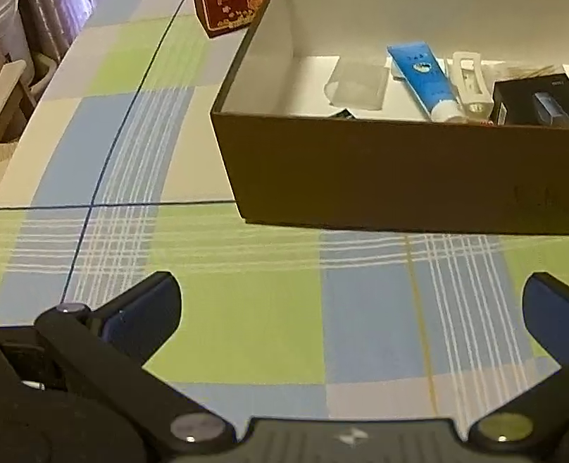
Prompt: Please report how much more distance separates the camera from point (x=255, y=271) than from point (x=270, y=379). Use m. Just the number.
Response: 0.060

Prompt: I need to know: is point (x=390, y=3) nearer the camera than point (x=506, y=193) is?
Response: No.

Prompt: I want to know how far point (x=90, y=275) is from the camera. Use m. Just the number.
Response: 0.430

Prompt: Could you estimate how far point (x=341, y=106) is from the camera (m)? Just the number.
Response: 0.518

